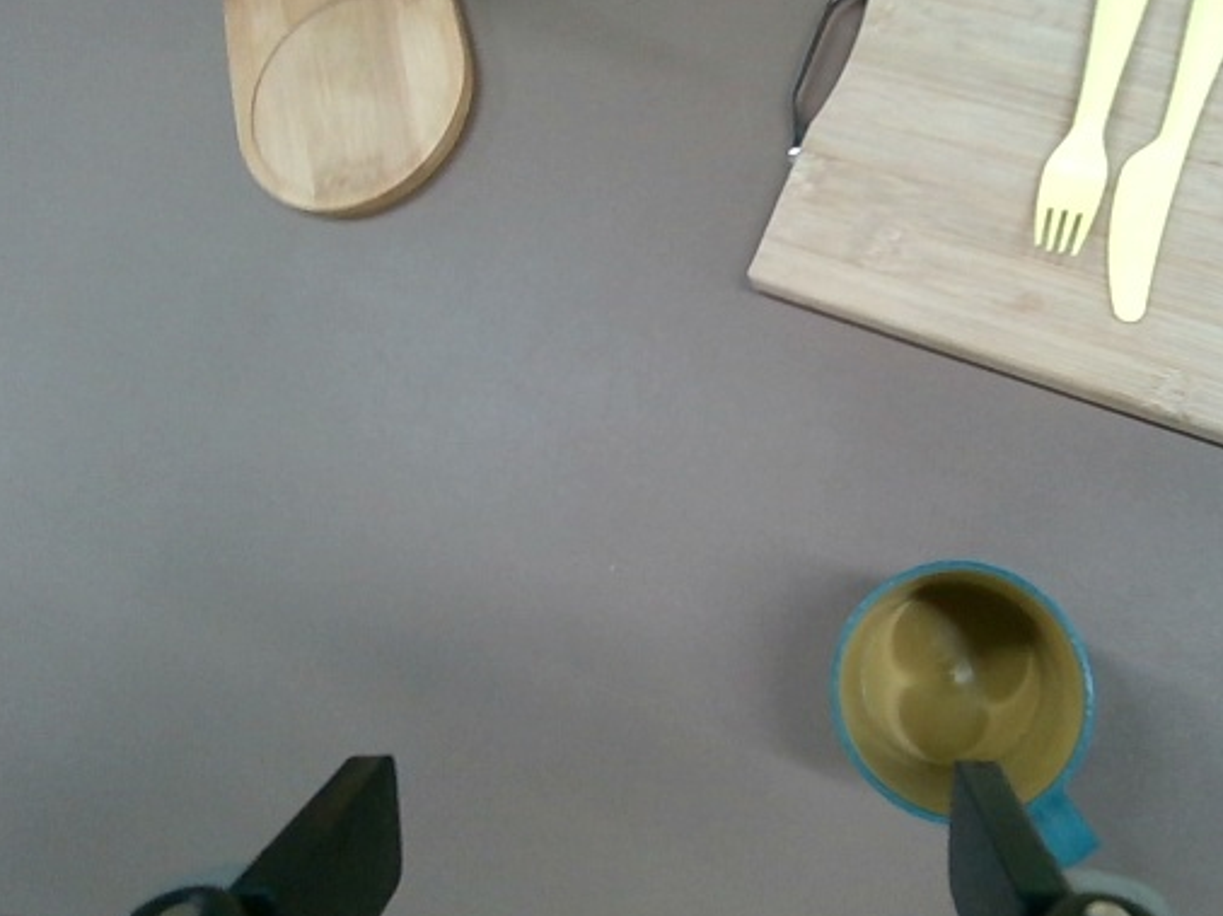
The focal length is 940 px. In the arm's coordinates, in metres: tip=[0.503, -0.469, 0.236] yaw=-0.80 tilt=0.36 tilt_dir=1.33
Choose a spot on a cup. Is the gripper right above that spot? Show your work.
Cup: pixel (968, 692)
Going straight down, the gripper lands at: (824, 726)
Offset right in the picture ≈ 0.060 m
Offset up in the picture ≈ 0.013 m
Picture right, in the arm's axes = (cos(yaw), sin(yaw)) = (cos(-0.80), sin(-0.80)) = (0.697, -0.717)
Picture up, in the arm's axes = (-sin(yaw), cos(yaw)) = (0.717, 0.697)
Move = offset right · picture right + offset up · picture up = 0.060 · (0.697, -0.717) + 0.013 · (0.717, 0.697) = (0.051, -0.034) m
Goal = tip + move = (0.503, -0.469) + (0.051, -0.034) = (0.554, -0.503) m
Distance to move = √(0.051² + (-0.034)²) = 0.061 m
Lined up (within 0.02 m)? 0.061 ≥ 0.02, so no
